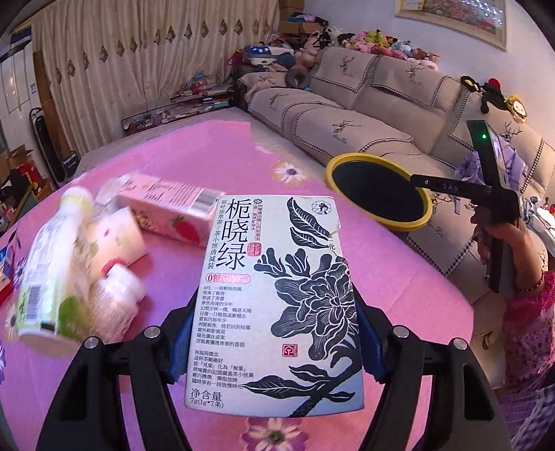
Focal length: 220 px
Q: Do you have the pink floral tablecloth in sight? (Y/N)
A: Y
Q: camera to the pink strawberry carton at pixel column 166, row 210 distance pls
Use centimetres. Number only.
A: 20.3
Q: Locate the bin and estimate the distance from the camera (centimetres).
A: column 381, row 192, 53.1 centimeters
